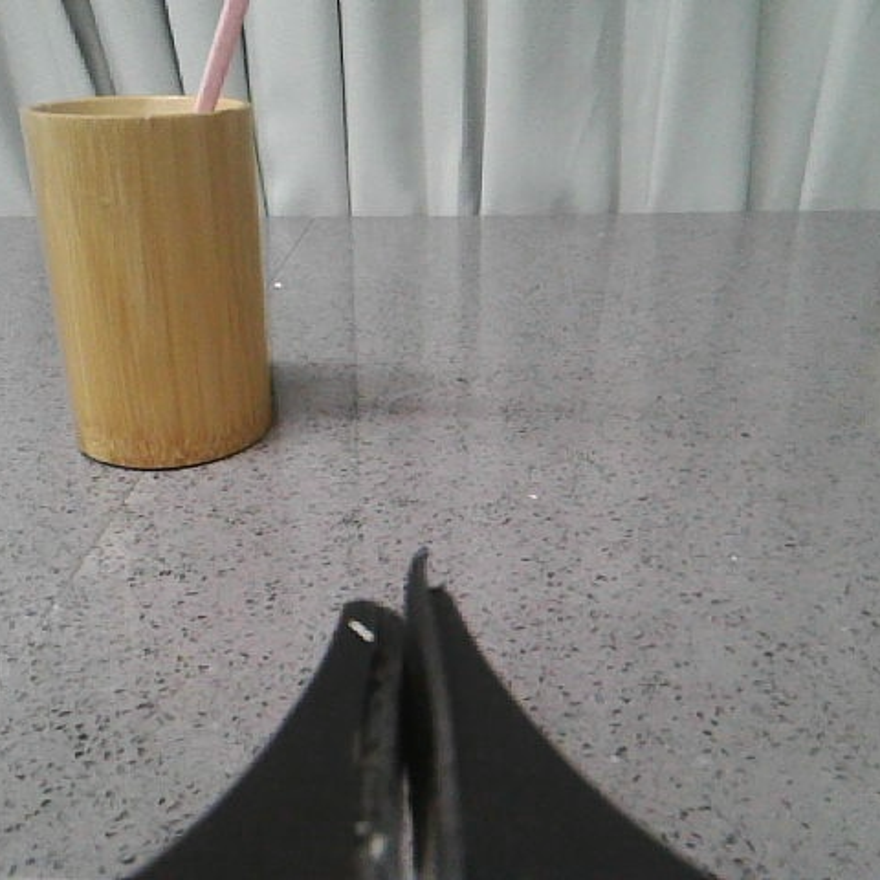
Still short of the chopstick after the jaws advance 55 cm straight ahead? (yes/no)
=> No
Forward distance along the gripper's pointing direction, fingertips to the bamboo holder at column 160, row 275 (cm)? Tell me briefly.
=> About 21.9 cm along the axis.
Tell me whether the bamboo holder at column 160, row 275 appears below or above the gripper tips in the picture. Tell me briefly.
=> In the picture, the bamboo holder at column 160, row 275 is above the gripper tips.
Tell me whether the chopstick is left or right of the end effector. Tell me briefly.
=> From what I can see, left.
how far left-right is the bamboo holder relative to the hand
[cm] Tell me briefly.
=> 8.4 cm left or so.
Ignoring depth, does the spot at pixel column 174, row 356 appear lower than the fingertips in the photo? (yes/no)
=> No.
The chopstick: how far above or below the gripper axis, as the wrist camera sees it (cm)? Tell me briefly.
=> 7.8 cm up in the tool frame.
